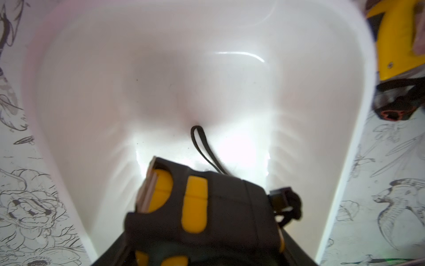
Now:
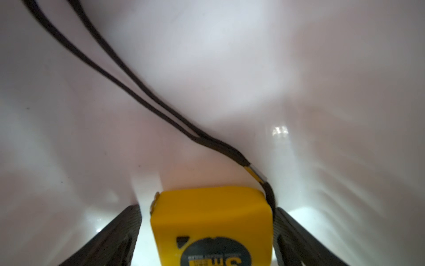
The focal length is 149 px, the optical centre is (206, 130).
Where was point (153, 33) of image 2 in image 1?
[245, 103]
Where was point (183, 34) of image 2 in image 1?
[256, 108]
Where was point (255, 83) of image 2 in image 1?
[276, 135]
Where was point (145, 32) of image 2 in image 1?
[242, 102]
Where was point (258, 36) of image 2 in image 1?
[283, 118]
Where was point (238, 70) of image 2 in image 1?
[271, 127]
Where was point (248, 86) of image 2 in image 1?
[273, 135]
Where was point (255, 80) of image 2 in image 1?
[276, 134]
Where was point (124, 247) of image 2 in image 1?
on the gripper
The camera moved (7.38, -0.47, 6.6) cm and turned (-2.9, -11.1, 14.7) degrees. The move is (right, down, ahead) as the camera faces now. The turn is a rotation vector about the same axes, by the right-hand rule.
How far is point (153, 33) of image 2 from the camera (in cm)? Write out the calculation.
Same point in image 1: (245, 103)
Lens distortion: small, but non-square pixels can throw off triangulation
Estimated depth ≈ 5.9 cm
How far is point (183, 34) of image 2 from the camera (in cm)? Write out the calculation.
Same point in image 1: (256, 108)
Lens distortion: small, but non-square pixels can throw off triangulation
Estimated depth ≈ 6.0 cm
